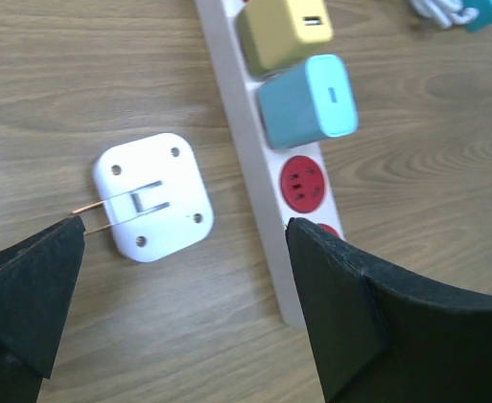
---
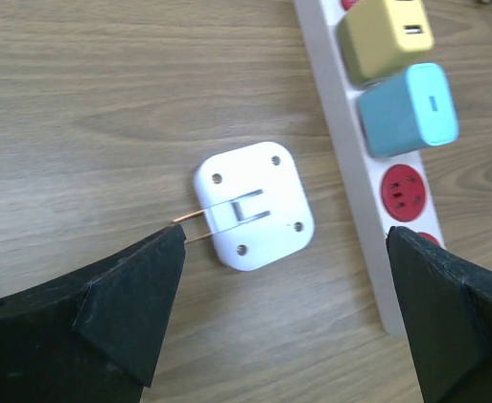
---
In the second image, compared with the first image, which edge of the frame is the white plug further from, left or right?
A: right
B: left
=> B
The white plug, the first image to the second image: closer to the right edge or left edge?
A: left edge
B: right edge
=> B
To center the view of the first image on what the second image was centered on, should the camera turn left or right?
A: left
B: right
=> A
